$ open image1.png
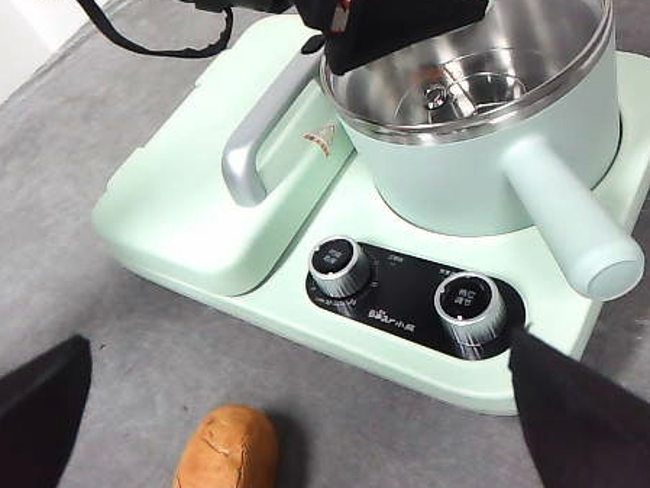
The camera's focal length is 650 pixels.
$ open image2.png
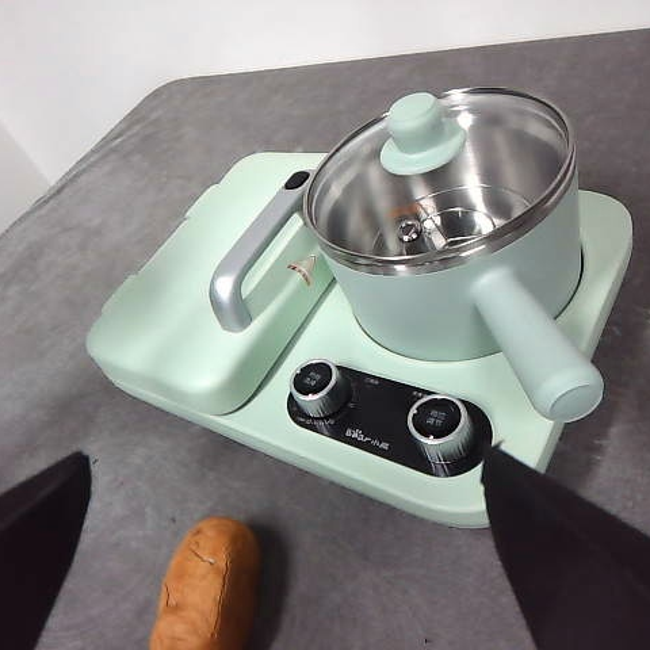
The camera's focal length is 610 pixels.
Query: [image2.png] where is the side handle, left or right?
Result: Left.
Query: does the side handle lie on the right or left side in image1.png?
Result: Right.
